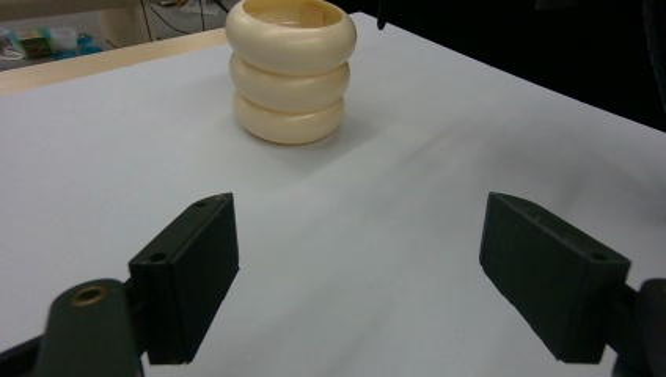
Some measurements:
Q: Tell me the distance from the camera to the cup at (289, 71). Tell me briefly.
A: Approximately 24.9 centimetres.
Q: What is the distance between point (547, 179) and the cup at (289, 71), measured point to point? Tell me briefly.
A: 25.6 centimetres or so.
Q: Give an estimate of the distance between point (324, 200) and point (588, 203). Tell me briefly.
A: 23.8 centimetres
